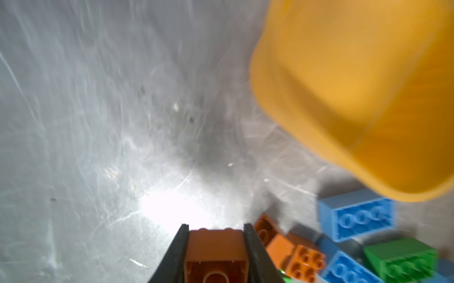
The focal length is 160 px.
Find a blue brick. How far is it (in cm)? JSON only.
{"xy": [357, 213], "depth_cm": 15.2}
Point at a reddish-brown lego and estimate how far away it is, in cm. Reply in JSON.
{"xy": [216, 260], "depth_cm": 6.6}
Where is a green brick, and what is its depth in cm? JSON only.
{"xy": [402, 260], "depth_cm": 17.0}
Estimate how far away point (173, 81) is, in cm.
13.6
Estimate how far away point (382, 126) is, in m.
0.15
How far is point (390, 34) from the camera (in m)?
0.15
